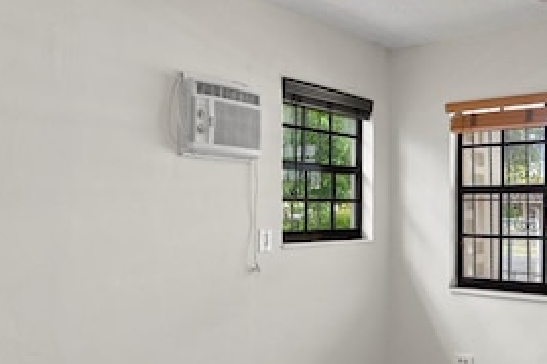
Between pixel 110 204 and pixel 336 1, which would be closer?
pixel 110 204

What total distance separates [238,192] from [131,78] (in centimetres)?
87

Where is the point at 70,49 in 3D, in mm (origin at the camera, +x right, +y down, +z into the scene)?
(-869, -564, 2774)

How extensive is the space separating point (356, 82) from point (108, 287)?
2319mm

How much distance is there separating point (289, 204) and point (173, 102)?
107 cm

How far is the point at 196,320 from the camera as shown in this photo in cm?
320

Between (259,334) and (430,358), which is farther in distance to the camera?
(430,358)

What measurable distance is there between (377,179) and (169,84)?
74.2 inches

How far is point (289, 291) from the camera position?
12.2 feet

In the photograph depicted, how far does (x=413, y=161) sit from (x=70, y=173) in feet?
8.46

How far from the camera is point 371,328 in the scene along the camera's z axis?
14.3 ft

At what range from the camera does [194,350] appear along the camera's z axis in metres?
3.18

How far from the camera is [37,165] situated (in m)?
2.64

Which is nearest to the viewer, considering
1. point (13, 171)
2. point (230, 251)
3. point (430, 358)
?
point (13, 171)

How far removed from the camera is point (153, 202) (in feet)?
10.0

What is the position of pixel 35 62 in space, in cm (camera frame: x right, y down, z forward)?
(-97, -49, 266)

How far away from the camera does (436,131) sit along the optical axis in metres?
4.34

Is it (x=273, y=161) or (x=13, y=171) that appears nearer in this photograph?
(x=13, y=171)

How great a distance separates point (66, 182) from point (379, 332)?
8.69 feet

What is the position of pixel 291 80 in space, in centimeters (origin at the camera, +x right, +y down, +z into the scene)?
(13, -62, 380)

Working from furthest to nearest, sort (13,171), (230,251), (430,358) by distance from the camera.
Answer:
1. (430,358)
2. (230,251)
3. (13,171)

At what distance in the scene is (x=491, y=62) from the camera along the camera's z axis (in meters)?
4.07

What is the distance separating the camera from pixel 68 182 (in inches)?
108
